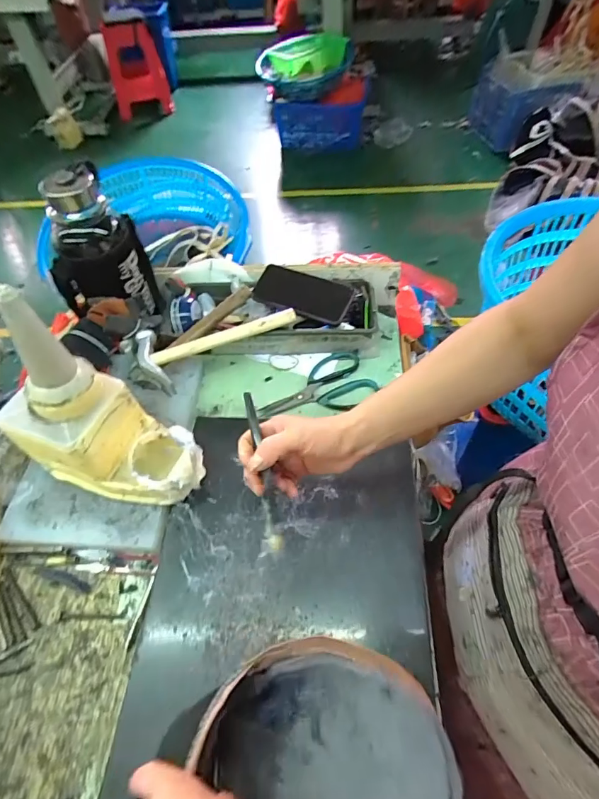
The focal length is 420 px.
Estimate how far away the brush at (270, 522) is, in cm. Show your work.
Edges: (250, 393), (274, 553)
True span parallel to the image plane ≈ 14.5 cm
Span in pixels = √((274 − 250)² + (553 − 393)²) = 162 px
Distance from the camera = focal length × true span ÷ span in pixels = 420 × 14.5 ÷ 162 = 37.6 cm
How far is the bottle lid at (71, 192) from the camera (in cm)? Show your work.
Edges: (41, 197), (99, 178)
True span parallel to the image plane ≈ 8.1 cm
Span in pixels = √((99 − 41)² + (197 − 178)²) = 61 px
Distance from the camera = focal length × true span ÷ span in pixels = 420 × 8.1 ÷ 61 = 55.8 cm
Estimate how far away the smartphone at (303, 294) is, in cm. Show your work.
Edges: (256, 282), (349, 308)
True span parallel to the image plane ≈ 15.6 cm
Span in pixels = √((349 − 256)² + (308 − 282)²) = 97 px
Distance from the camera = focal length × true span ÷ span in pixels = 420 × 15.6 ÷ 97 = 67.5 cm
